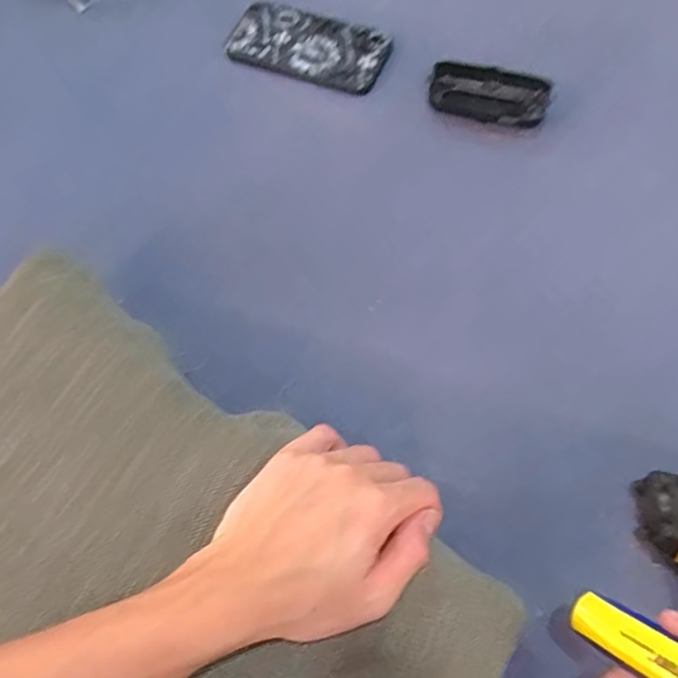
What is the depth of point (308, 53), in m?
0.581
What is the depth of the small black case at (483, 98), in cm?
54.1
